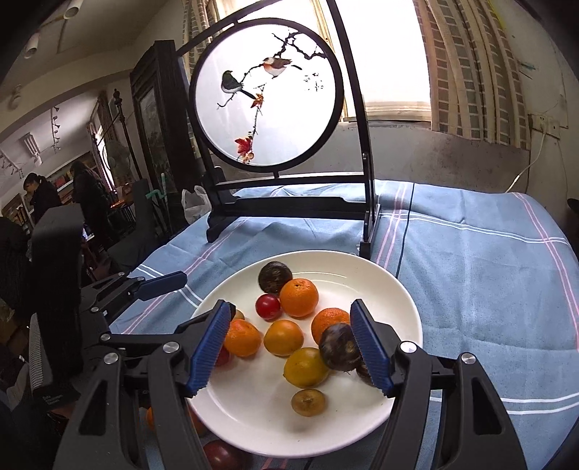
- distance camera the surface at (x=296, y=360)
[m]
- 0.173 m.
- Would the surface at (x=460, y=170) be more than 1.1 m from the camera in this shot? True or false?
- False.
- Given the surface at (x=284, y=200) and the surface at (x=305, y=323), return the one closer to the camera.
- The surface at (x=305, y=323).
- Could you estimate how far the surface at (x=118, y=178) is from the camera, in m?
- 2.309 m.
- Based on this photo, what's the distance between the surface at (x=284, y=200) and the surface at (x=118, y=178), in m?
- 3.172 m.
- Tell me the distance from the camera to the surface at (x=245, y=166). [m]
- 0.402 m.
